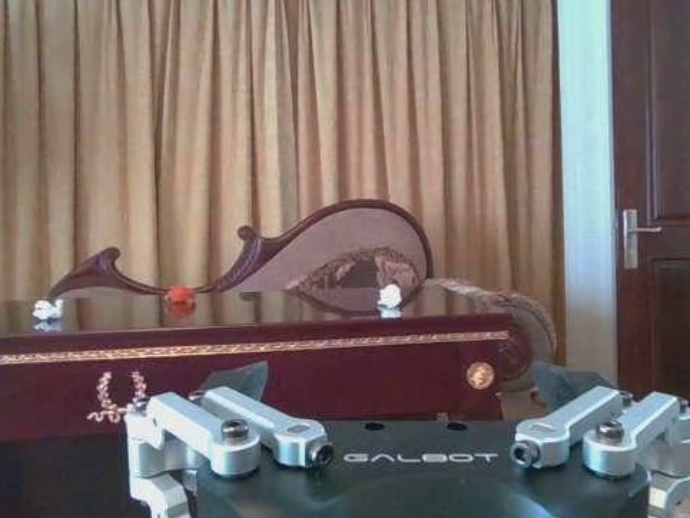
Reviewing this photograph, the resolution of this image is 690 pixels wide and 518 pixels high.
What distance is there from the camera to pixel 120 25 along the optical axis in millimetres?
2846

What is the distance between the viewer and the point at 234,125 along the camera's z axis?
9.597 feet

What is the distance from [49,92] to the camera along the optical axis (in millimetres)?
2818

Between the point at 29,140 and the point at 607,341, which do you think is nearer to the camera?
the point at 607,341

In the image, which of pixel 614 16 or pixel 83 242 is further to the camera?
pixel 83 242

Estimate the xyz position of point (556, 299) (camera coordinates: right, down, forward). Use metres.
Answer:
(1.219, 0.235, 3.175)

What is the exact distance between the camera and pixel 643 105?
216.7 centimetres

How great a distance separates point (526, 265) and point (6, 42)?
2.933 meters

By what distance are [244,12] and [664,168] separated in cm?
215.9

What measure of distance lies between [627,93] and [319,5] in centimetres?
164.8

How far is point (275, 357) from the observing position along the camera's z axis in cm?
84.0

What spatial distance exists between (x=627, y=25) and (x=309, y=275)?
1.624 metres

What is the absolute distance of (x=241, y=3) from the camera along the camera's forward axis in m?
2.906

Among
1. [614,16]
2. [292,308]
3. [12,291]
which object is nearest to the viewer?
[292,308]

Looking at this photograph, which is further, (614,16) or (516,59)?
(516,59)

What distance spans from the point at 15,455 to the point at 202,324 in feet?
2.181

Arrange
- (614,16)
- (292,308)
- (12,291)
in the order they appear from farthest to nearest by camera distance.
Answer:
(12,291)
(614,16)
(292,308)

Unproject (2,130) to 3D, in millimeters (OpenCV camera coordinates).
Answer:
(-1675, -630, 2799)

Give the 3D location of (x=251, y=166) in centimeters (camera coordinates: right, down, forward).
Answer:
(-48.6, -48.5, 295.2)

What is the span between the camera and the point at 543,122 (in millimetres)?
3136

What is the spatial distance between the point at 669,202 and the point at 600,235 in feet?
1.010

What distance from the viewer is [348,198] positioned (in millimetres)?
3028

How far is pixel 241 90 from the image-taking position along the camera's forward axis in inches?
114.86
